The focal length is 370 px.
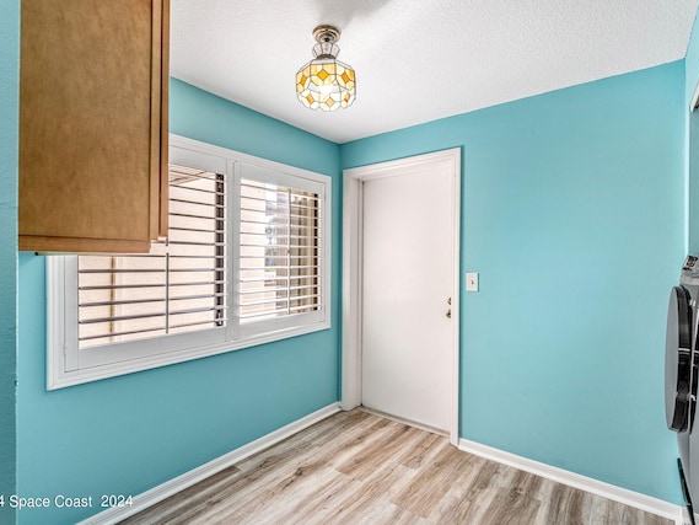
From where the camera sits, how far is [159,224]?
88 cm

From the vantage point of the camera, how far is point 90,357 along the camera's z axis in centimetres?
174

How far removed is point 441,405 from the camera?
2.79 metres

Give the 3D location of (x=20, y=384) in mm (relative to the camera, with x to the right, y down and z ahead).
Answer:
(-1417, 523, 1587)

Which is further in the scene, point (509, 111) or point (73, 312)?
point (509, 111)

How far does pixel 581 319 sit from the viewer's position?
6.83 feet

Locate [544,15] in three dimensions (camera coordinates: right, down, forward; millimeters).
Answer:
(810, -1023, 1510)

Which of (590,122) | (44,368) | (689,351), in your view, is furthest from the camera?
(590,122)

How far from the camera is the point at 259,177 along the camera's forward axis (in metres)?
2.51

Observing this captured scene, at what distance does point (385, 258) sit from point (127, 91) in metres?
2.43

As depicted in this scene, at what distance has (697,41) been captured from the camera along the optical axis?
150 cm

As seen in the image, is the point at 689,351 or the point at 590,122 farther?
the point at 590,122

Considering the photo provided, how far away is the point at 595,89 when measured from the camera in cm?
205

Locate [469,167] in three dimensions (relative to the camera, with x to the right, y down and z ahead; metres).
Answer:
(0.82, -0.65, 2.50)

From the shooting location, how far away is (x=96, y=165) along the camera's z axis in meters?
0.78

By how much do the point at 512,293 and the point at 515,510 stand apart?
3.91ft

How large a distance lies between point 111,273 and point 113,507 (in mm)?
1159

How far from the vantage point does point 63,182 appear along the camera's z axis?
74cm

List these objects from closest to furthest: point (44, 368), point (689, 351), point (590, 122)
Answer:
point (689, 351) → point (44, 368) → point (590, 122)

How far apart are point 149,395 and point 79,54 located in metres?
1.73

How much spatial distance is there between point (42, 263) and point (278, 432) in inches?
70.5

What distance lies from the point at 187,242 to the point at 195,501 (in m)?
1.40

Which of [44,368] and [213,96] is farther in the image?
[213,96]
